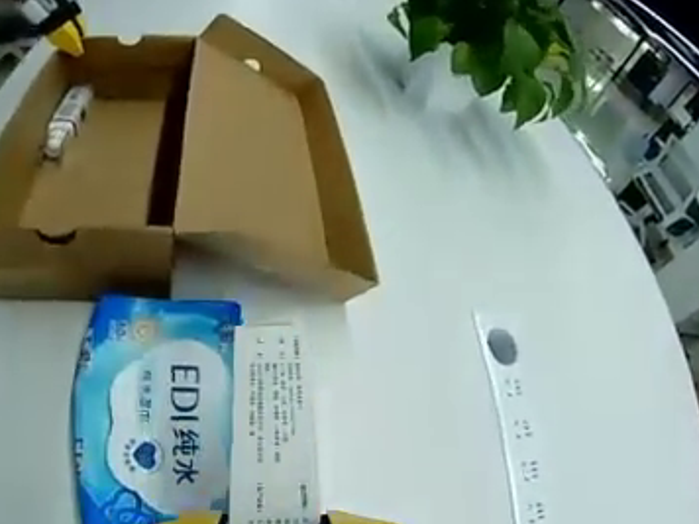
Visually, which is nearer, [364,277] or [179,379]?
[179,379]

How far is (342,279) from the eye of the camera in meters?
0.304

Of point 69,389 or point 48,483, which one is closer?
point 48,483

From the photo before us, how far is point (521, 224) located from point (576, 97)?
0.888 ft

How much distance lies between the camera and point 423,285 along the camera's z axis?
40.7cm

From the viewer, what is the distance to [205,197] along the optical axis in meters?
0.268

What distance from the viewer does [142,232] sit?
0.224 meters

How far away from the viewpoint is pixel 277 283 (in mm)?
342

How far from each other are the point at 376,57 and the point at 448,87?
0.596ft

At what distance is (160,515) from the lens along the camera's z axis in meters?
0.179

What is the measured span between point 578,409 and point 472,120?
1.694 feet

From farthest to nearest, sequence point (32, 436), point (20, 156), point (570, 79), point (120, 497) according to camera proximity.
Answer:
point (570, 79) > point (20, 156) > point (32, 436) > point (120, 497)

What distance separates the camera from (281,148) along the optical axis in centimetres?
40.2

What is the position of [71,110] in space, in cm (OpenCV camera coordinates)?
(-27.8, -17.6, 34.5)

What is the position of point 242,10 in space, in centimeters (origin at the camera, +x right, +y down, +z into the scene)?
(-18.2, -51.4, 70.0)

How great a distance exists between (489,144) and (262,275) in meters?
0.515

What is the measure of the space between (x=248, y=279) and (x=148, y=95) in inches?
11.13

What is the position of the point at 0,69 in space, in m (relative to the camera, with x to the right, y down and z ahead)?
(-1.744, -1.168, 1.454)

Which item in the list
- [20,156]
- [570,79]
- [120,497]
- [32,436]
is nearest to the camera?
[120,497]

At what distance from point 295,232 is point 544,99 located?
1.429 feet

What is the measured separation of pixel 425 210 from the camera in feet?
1.577

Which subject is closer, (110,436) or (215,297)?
(110,436)

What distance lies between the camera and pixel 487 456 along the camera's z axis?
323mm
